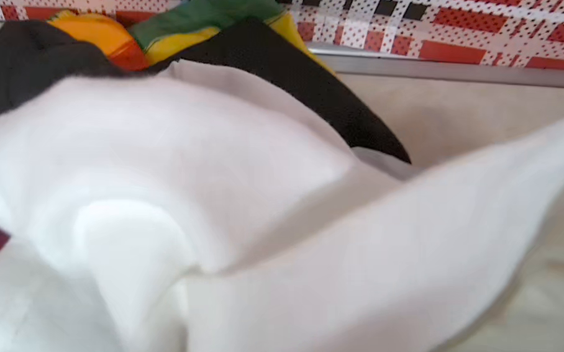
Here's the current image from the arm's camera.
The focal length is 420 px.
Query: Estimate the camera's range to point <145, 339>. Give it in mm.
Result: I'd say 85 mm.
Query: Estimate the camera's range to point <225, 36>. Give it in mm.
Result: I'd say 408 mm.
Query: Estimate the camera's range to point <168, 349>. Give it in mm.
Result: I'd say 82 mm.
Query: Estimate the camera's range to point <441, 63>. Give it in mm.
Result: I'd say 516 mm.
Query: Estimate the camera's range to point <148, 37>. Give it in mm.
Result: I'd say 429 mm.
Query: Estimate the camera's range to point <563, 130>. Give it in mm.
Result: I'd say 88 mm.
